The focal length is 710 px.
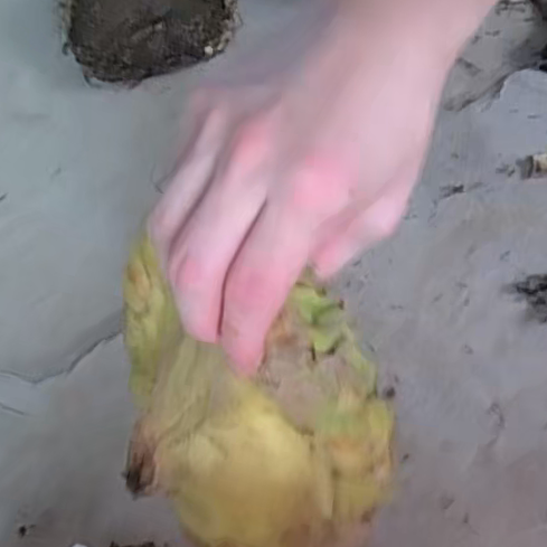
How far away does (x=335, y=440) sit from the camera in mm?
279

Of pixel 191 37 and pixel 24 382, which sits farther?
pixel 191 37

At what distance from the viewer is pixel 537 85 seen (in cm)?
66.2

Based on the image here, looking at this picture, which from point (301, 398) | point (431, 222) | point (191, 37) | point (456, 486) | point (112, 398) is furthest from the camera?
point (191, 37)

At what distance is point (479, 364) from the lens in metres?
0.521

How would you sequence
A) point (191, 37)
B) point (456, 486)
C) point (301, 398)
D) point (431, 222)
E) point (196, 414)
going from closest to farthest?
point (301, 398) → point (196, 414) → point (456, 486) → point (431, 222) → point (191, 37)

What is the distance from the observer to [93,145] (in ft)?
2.195

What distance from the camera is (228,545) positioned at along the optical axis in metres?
0.374

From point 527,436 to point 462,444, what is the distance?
4.7cm

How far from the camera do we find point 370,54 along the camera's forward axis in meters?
0.248

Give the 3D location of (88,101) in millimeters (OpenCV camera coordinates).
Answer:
(-177, -165, 698)

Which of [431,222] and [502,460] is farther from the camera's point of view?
[431,222]

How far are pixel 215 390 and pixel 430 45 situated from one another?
0.554ft

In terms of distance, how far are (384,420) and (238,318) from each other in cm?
8.0

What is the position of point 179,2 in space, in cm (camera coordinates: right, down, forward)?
(-9.0, -26.1, 69.7)

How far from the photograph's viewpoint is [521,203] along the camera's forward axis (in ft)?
1.935

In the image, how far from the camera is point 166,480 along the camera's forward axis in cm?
31.6

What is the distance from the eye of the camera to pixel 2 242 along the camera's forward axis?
624 millimetres

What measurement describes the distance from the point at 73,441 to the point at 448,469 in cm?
26.7

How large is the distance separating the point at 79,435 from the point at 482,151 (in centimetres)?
40.8

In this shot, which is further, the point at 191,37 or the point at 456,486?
the point at 191,37

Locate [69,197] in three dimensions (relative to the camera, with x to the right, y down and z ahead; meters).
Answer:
(-0.179, -0.067, 0.642)

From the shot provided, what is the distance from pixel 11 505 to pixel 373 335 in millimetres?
281
